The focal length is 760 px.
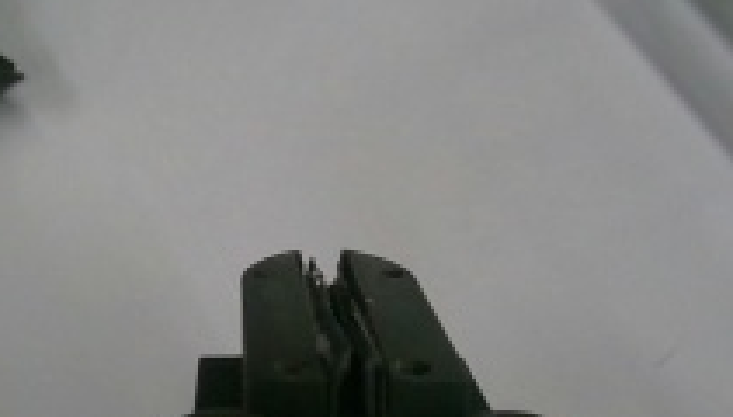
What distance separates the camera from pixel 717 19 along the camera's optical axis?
0.22 meters

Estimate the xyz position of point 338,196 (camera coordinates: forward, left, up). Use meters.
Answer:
(0.196, 0.008, 0.003)

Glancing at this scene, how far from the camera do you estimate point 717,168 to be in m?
0.20

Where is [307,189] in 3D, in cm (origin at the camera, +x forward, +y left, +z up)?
(19.6, 1.6, 0.5)

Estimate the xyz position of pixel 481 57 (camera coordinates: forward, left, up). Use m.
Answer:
(0.211, -0.029, 0.040)

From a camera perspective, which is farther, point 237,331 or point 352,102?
point 352,102

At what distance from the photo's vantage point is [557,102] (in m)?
0.21

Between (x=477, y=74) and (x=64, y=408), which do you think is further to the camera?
(x=477, y=74)

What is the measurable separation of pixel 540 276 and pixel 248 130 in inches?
3.27

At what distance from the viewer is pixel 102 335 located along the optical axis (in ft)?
0.59

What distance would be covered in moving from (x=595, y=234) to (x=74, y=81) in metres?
0.14

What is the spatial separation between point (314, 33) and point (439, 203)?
5.9 centimetres

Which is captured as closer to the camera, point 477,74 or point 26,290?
point 26,290

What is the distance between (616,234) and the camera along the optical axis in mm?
196

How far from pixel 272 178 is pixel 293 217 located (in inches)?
0.47

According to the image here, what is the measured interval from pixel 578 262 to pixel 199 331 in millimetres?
94

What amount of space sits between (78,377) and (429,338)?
0.12 m

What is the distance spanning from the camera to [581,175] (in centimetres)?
20.1

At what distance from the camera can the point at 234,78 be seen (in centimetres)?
20.6

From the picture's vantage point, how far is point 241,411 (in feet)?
0.24

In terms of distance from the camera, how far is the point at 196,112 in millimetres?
202
